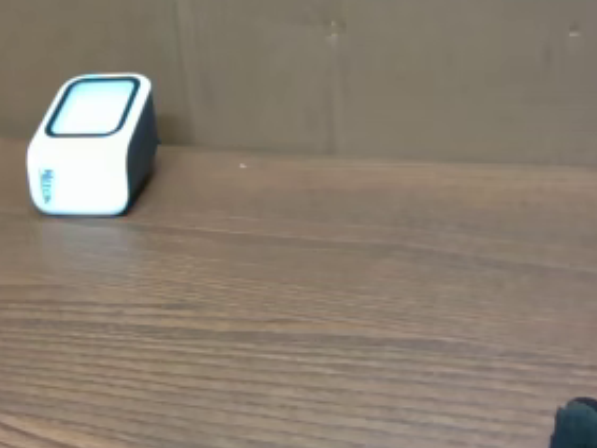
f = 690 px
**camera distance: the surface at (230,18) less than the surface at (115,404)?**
no

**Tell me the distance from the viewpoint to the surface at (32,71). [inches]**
28.3in

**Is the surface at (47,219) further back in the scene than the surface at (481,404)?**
yes

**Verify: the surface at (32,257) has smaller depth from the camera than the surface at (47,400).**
no

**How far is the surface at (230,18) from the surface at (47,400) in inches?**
15.3in

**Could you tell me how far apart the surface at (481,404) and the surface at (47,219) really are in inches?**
14.8in

